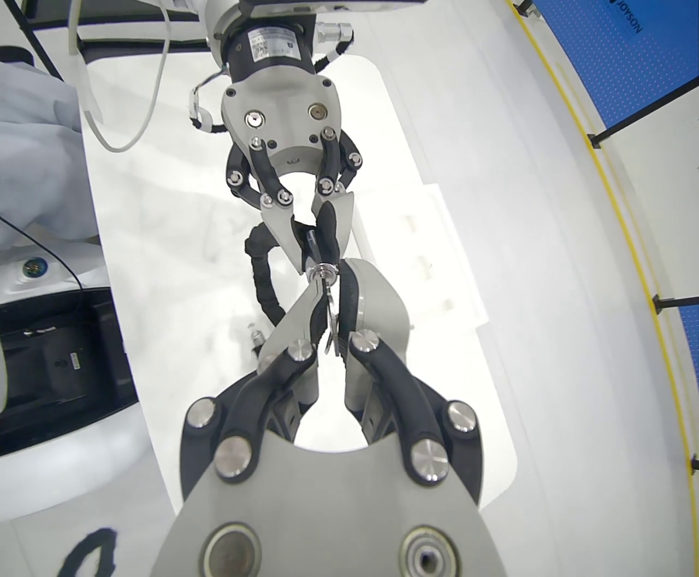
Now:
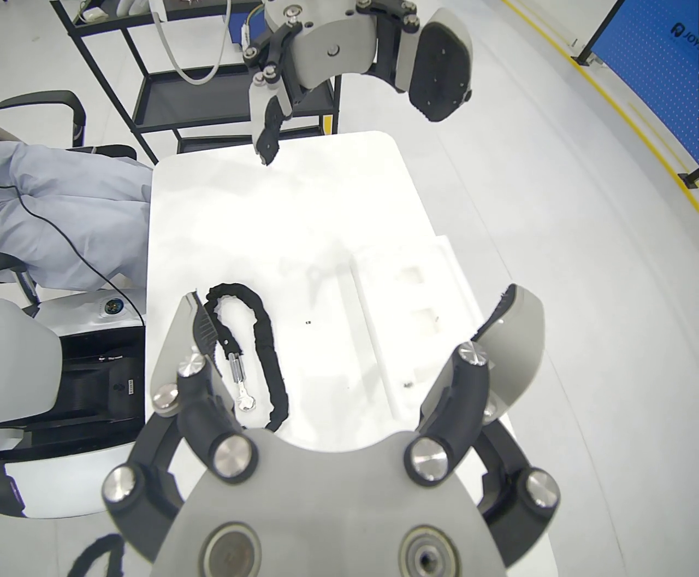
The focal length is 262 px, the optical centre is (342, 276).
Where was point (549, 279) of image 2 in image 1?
[481, 225]
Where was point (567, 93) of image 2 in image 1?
[507, 42]
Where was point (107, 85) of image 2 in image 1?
out of view
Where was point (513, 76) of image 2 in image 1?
[461, 14]
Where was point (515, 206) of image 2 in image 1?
[457, 155]
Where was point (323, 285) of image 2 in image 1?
hidden
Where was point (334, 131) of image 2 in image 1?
hidden
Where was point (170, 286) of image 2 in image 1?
[134, 239]
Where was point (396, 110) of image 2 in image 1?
hidden
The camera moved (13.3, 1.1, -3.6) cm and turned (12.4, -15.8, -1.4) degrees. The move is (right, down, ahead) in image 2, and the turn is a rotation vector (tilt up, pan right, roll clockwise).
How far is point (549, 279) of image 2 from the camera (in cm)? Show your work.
In image 1: (481, 225)
Lens distortion: too large to triangulate
Estimated depth ~ 127.8 cm
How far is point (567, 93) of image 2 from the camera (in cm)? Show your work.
In image 1: (507, 42)
Lens distortion: too large to triangulate
Estimated depth ~ 201.0 cm
